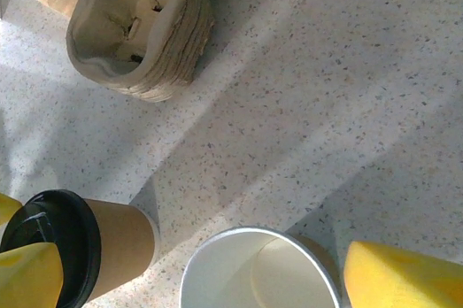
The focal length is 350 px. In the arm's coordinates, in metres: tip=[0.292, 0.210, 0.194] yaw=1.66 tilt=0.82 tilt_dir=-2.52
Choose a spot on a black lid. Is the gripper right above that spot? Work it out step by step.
Black lid: pixel (57, 217)
Where the gripper would land: (290, 237)
Offset right in the picture ≈ -0.148 m
Offset up in the picture ≈ 0.009 m
Picture right, in the arm's axes = (cos(yaw), sin(yaw)) = (cos(1.66), sin(1.66)) = (-0.089, 0.996)
Picture up, in the arm's axes = (-sin(yaw), cos(yaw)) = (-0.996, -0.089)
Move = offset right × picture right + offset up × picture up = -0.148 × (-0.089, 0.996) + 0.009 × (-0.996, -0.089) = (0.004, -0.148) m
New position = tip + move = (0.292, 0.210) + (0.004, -0.148) = (0.296, 0.062) m
Distance to move = √(0.004² + (-0.148)²) = 0.148 m
Lined up (within 0.02 m)? 0.148 ≥ 0.02, so no
